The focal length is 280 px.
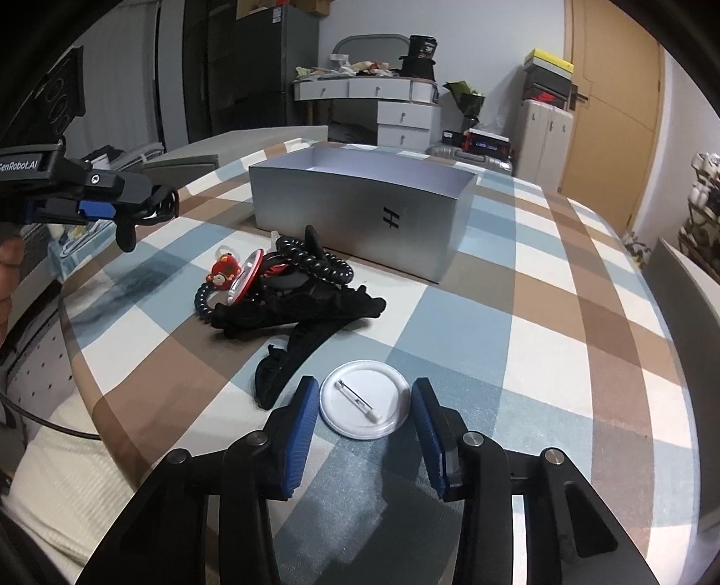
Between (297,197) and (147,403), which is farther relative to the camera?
(297,197)

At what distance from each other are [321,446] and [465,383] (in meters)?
0.08

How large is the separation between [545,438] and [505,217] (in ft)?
0.92

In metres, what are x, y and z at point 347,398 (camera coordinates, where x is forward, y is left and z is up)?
(0.120, 0.006, -0.047)

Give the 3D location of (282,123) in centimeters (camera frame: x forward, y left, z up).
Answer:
(171.8, 56.2, 123.3)

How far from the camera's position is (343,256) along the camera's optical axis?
21.9 centimetres

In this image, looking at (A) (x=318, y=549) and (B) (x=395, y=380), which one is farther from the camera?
(B) (x=395, y=380)

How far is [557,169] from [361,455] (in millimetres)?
1757

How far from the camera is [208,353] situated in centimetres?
14.1

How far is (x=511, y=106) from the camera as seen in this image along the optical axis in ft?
4.77

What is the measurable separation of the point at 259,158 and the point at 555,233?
0.52 meters

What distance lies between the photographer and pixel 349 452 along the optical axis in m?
0.10

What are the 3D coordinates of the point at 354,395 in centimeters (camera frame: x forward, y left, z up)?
(12.1, 0.2, -4.6)

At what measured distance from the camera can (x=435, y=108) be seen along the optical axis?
4.717 ft

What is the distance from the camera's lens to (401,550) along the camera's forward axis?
69mm

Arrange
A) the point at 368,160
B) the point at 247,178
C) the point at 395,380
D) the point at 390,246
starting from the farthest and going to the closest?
the point at 247,178
the point at 368,160
the point at 390,246
the point at 395,380

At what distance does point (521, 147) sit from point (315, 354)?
1.69 m

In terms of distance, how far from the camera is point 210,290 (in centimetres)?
17.9

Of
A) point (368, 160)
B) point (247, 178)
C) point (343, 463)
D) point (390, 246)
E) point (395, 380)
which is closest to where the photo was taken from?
point (343, 463)

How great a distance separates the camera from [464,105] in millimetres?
1456

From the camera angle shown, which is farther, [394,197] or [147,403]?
[394,197]

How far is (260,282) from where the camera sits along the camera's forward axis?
15.0cm

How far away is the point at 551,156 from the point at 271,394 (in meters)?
1.74
